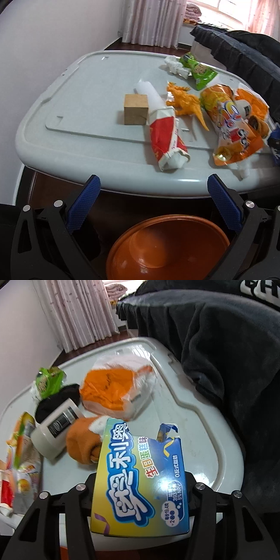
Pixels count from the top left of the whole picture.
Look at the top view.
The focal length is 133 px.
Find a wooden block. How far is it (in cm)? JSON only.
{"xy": [136, 109], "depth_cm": 18.2}
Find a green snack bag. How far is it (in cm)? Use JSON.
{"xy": [201, 71], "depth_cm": 28.9}
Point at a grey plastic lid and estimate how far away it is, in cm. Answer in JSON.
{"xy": [78, 86], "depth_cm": 25.6}
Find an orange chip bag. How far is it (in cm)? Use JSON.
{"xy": [229, 125], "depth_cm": 17.1}
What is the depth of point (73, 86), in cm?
25.4
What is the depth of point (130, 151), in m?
0.180
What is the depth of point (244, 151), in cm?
15.9
